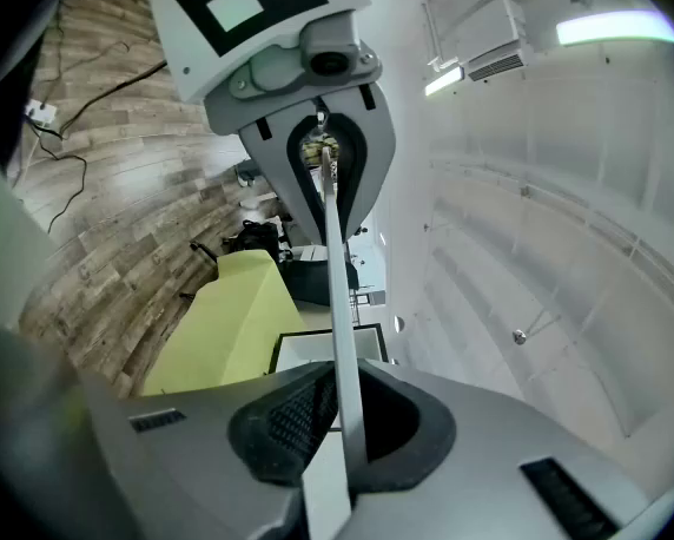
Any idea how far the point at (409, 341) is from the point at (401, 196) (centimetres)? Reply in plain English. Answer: About 419 cm apart.
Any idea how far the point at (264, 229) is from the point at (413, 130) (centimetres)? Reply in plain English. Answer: About 412 cm apart.
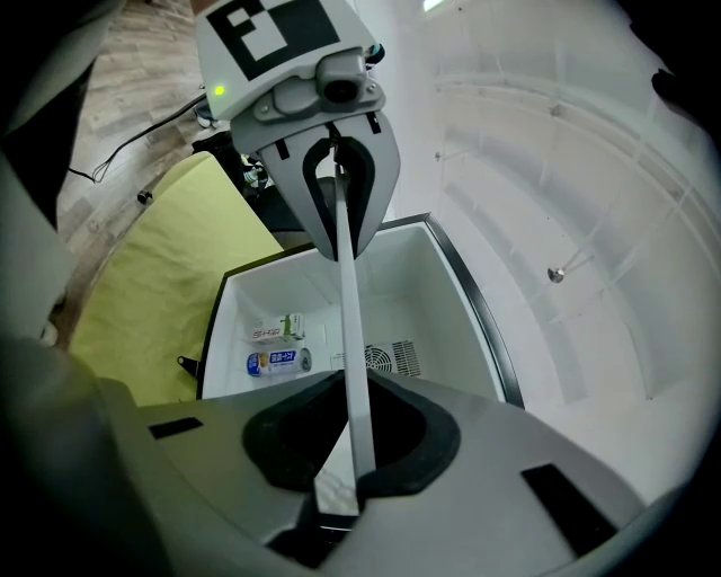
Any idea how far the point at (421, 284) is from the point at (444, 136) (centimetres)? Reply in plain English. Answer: About 403 cm apart.
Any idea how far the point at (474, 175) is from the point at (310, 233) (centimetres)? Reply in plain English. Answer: About 376 cm apart.
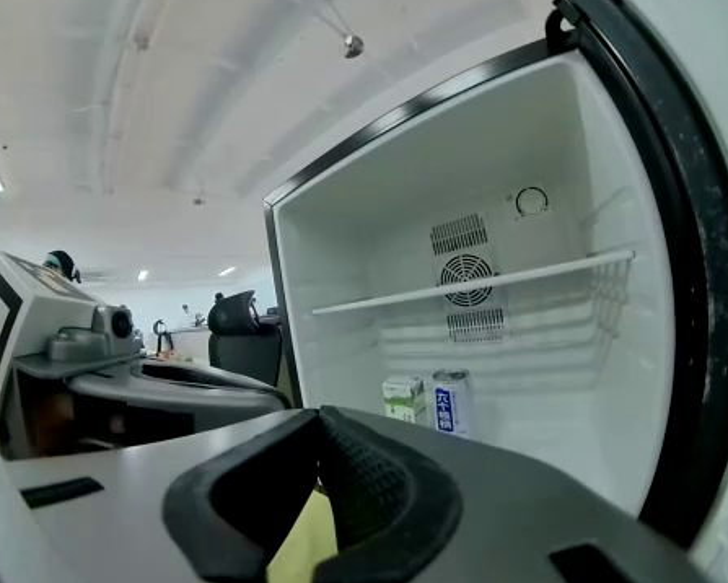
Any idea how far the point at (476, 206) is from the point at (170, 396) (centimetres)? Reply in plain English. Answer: About 43 cm apart.
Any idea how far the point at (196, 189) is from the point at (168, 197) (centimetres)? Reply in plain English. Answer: About 46 cm apart.
